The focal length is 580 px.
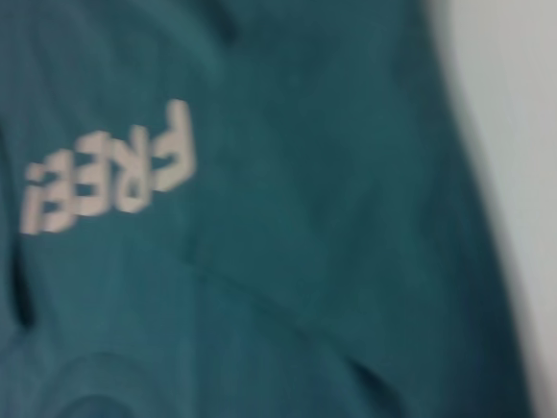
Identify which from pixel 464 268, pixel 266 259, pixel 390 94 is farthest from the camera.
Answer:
pixel 266 259

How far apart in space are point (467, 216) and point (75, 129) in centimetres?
28.1

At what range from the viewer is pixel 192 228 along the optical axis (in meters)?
0.309

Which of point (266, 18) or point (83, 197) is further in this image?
point (83, 197)

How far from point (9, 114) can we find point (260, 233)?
0.942 feet

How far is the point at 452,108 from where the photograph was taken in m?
0.227

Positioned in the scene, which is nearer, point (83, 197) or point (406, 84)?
point (406, 84)

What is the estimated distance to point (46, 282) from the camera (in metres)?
0.394

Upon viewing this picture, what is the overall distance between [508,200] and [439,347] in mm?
58

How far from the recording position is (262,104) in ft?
0.936

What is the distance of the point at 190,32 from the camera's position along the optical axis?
327 mm

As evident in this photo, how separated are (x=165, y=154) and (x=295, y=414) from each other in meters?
0.162

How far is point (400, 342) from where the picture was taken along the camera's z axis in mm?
220

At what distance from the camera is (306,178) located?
262 mm

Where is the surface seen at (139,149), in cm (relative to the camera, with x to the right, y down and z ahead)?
(-8.3, -3.5, 34.9)

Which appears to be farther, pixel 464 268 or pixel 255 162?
pixel 255 162

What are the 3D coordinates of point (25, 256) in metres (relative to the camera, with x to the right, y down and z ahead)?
(-0.179, 0.034, 0.416)

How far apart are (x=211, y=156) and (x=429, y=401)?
16.3 centimetres

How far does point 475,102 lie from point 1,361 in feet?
1.199

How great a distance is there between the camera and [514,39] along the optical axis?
0.216 metres

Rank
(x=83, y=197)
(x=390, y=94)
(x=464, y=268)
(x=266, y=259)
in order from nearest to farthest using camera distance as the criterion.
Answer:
(x=464, y=268)
(x=390, y=94)
(x=266, y=259)
(x=83, y=197)

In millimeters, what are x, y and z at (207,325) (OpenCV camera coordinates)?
(-35, 58, 292)

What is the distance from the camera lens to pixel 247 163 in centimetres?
28.7
